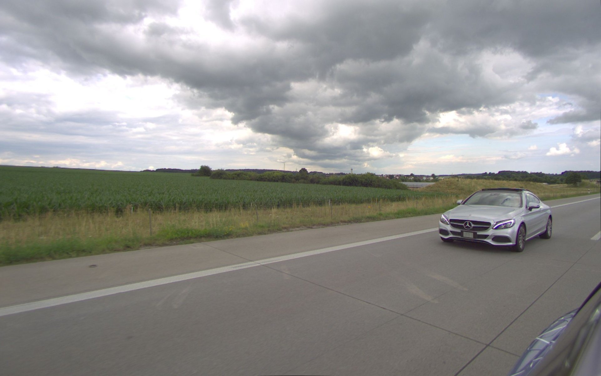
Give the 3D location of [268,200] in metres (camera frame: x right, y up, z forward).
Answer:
(-2.62, -1.42, 29.18)

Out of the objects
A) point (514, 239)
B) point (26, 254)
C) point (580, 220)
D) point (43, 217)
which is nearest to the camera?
point (26, 254)

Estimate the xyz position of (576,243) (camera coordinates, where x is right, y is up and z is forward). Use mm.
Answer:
(7236, -1460, 8031)

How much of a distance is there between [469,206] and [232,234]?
655 cm

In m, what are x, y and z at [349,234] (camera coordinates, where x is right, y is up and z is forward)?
(1.60, -1.45, 9.35)

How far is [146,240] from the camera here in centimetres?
779

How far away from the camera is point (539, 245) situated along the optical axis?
7.74 m

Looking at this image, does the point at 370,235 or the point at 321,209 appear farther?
the point at 321,209

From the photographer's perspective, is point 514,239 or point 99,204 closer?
point 514,239

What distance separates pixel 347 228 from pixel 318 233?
1470mm

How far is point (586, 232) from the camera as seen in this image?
9.95m

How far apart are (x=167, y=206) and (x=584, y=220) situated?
77.1 ft

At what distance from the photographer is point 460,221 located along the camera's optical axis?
7.84m

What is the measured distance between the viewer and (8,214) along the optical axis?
17.5m

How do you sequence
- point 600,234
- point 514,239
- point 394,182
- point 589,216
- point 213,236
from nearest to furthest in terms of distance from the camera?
1. point 514,239
2. point 213,236
3. point 600,234
4. point 589,216
5. point 394,182

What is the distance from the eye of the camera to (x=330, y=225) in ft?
38.0

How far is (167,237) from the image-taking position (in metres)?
8.19

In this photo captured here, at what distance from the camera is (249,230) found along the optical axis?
9594 mm

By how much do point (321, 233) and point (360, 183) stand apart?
71.7m

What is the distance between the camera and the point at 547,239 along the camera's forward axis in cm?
864

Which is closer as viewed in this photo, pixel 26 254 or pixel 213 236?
pixel 26 254

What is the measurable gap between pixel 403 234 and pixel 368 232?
1.02 m

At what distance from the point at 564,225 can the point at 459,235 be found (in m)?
7.14
